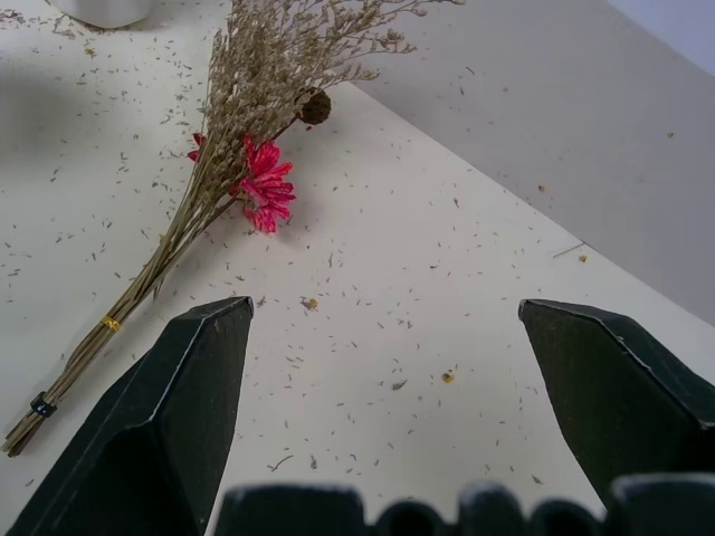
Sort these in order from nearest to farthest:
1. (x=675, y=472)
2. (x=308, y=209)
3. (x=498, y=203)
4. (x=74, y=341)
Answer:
1. (x=675, y=472)
2. (x=74, y=341)
3. (x=308, y=209)
4. (x=498, y=203)

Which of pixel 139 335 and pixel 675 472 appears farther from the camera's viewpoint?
pixel 139 335

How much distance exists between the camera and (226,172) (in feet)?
0.829

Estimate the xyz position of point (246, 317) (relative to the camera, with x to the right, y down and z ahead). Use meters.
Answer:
(-0.025, 0.012, 0.103)

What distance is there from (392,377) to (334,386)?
0.040m

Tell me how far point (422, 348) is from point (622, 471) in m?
0.232

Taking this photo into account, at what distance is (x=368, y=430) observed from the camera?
269 millimetres

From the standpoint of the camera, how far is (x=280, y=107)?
0.873 feet

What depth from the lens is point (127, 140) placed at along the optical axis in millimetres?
288

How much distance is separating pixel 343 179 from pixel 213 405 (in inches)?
10.92

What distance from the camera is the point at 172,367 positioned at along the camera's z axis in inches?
2.61

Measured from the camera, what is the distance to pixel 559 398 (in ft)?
0.295

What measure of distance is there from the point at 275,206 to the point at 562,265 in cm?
25.6

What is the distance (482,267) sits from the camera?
34.8 cm

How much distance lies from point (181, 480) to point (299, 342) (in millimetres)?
212

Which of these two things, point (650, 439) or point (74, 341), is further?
point (74, 341)

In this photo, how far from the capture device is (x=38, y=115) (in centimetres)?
27.4

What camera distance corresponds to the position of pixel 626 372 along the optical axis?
0.227 ft

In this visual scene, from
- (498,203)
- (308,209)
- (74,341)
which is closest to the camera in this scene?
(74,341)

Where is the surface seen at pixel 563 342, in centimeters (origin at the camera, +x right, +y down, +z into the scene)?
(4.2, 1.5, 8.7)

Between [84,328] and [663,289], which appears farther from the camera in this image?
[663,289]

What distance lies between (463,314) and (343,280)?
0.093m

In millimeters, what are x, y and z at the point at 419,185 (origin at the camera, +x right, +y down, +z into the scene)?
(55, -67, 363)
